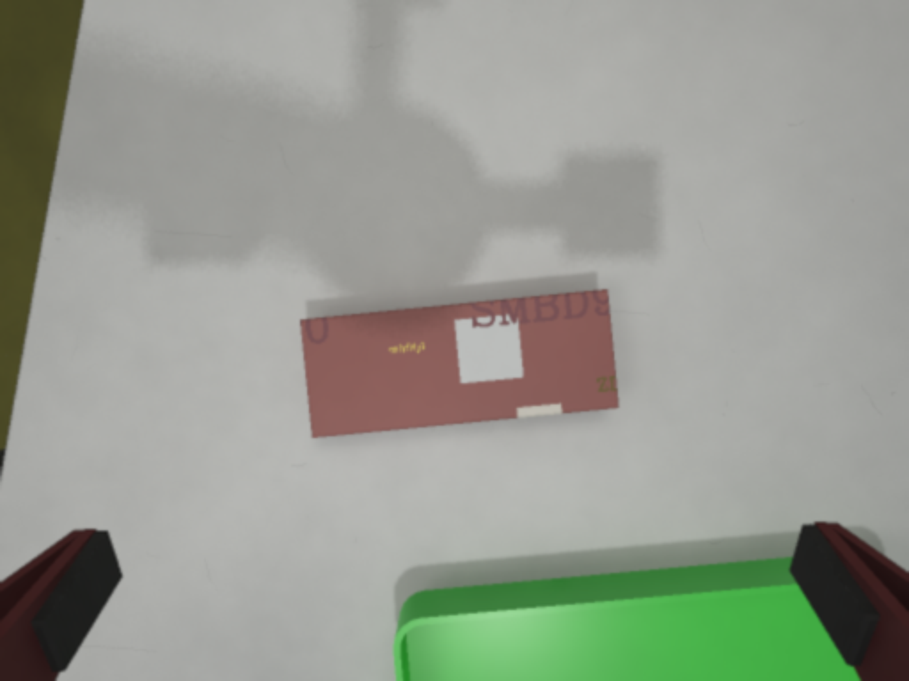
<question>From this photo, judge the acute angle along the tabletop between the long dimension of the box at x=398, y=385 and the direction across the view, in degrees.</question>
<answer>6</answer>
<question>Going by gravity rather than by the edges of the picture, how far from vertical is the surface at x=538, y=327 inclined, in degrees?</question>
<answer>90</answer>
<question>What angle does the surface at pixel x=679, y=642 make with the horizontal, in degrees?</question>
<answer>0</answer>
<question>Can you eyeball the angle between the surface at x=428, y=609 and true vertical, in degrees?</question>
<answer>1</answer>
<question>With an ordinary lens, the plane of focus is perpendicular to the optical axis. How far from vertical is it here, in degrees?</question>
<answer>89</answer>
